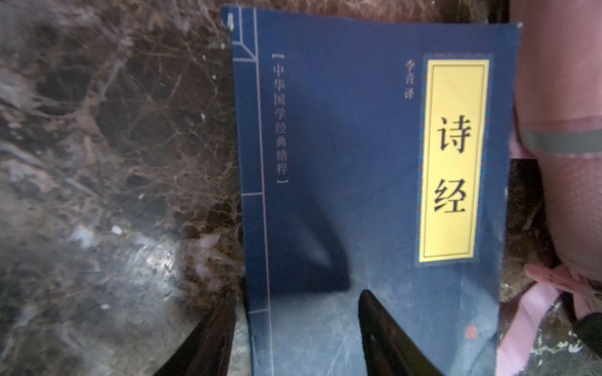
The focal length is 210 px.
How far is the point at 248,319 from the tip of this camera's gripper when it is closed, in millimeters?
22

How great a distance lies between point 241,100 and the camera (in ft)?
0.28

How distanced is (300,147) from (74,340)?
0.11 meters

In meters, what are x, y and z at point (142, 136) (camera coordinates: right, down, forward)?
(-0.059, -0.016, 0.082)

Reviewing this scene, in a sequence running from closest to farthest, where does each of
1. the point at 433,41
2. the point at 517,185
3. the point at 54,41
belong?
the point at 54,41 < the point at 433,41 < the point at 517,185

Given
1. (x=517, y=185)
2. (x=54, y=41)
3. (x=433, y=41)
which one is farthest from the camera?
(x=517, y=185)

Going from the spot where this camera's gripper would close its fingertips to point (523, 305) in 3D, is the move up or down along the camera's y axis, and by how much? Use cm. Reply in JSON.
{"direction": "down", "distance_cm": 3.4}

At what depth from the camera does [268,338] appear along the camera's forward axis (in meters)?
0.10

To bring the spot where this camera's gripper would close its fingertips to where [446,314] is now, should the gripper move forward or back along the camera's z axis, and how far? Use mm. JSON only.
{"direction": "forward", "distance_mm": 19}

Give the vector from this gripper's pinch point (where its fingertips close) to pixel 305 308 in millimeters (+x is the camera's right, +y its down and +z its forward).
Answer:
(6, 5, 5)

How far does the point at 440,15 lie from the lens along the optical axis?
113 millimetres

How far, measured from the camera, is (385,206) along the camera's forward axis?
0.10m

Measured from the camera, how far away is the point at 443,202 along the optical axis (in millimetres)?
105

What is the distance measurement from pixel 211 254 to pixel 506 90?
0.511 ft

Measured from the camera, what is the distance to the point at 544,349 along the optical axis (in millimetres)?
173

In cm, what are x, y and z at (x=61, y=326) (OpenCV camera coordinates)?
(-8.9, 5.2, 8.1)

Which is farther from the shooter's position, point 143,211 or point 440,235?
point 440,235

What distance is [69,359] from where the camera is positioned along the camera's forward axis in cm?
8.3

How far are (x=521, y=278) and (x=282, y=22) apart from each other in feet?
0.74

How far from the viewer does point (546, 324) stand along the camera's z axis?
17.0 centimetres

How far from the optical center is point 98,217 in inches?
3.18

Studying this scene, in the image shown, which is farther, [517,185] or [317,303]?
[517,185]

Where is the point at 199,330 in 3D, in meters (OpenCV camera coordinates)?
(-0.032, 0.047, 0.071)

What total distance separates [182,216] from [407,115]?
107mm

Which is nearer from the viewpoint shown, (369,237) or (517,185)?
(369,237)

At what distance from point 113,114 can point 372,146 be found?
10.5 centimetres

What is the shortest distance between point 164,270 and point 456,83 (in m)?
0.15
